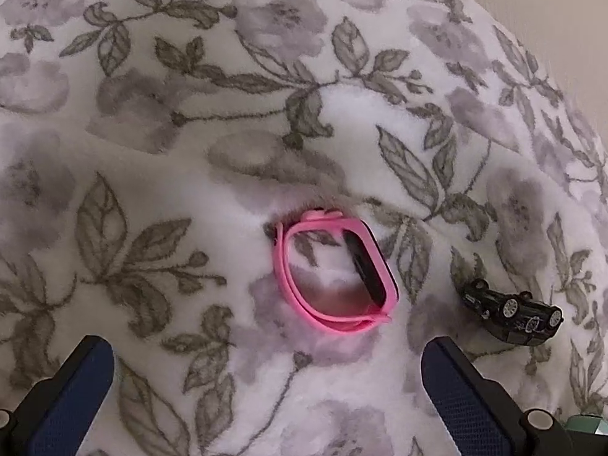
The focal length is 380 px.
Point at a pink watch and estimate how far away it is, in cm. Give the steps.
Location: (371, 266)
Edge pixels: (306, 212), (357, 333)
Span in the image = sqrt((357 - 306)^2 + (333 - 212)^2) = 131 px
Physical span: about 6.1 cm
Depth = focal length * physical span / span in the image = 380 * 6.1 / 131 = 17.7 cm
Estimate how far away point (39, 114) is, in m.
0.177
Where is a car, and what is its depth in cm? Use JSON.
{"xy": [522, 320], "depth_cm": 16.9}
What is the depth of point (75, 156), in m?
0.170
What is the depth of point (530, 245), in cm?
21.3
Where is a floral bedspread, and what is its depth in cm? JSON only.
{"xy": [48, 130], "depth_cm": 16.8}
